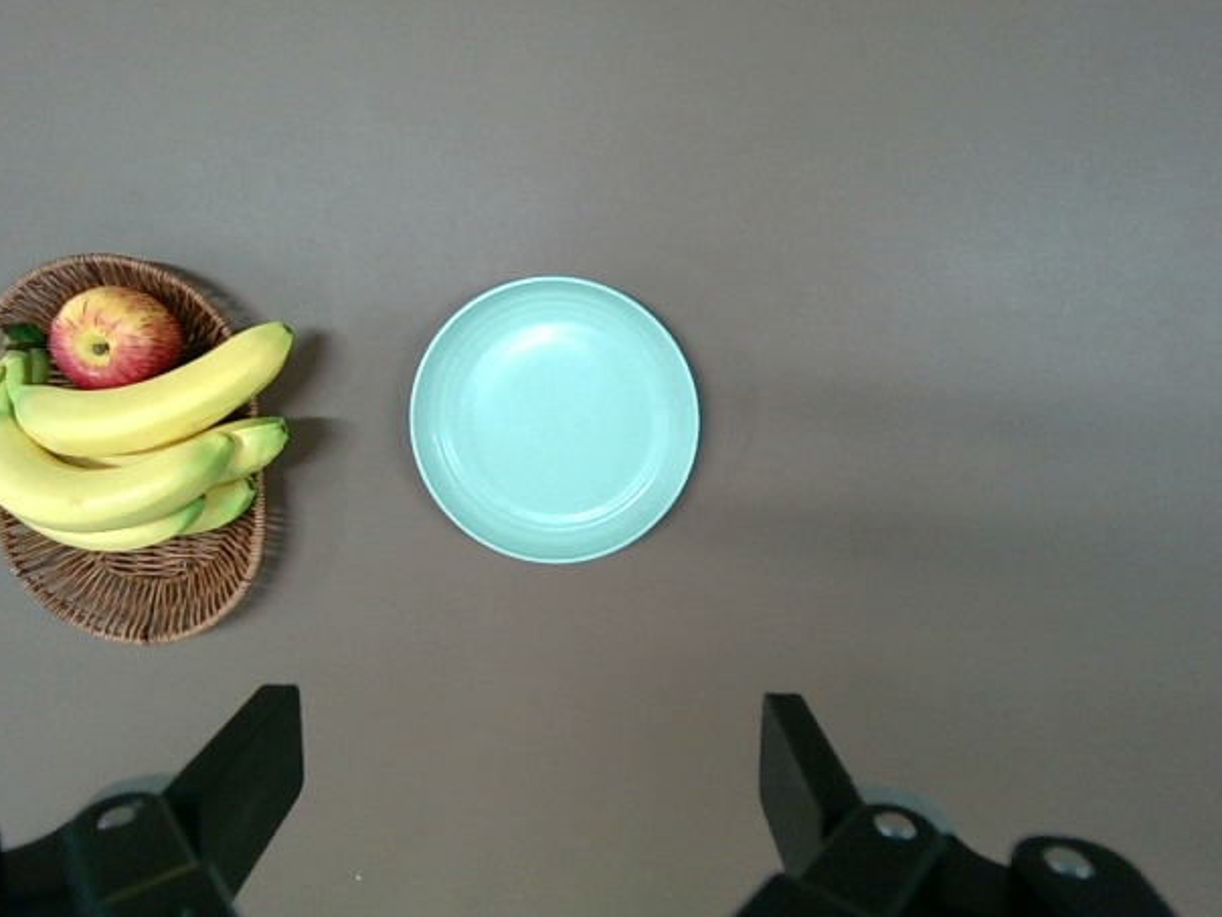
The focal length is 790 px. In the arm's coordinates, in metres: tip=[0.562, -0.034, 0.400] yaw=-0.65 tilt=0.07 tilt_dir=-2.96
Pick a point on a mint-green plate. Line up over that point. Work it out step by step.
Mint-green plate: at (555, 415)
Where the gripper would land: (592, 450)
Error right in the image ~ -0.027 m
Error up in the image ~ 0.025 m
Image right, in the arm's axes = (cos(yaw), sin(yaw)) = (cos(-0.65), sin(-0.65)) = (0.796, -0.605)
Image up, in the arm's axes = (-sin(yaw), cos(yaw)) = (0.605, 0.796)
Move = error right * image right + error up * image up = -0.027 * (0.796, -0.605) + 0.025 * (0.605, 0.796) = (-0.006, 0.036) m
New position = tip + move = (0.562, -0.034) + (-0.006, 0.036) = (0.556, 0.002) m
Length of the move = sqrt((-0.006)**2 + 0.036**2) = 0.036 m
Lined up to begin with (within 0.02 m)? 0.036 >= 0.02, so no
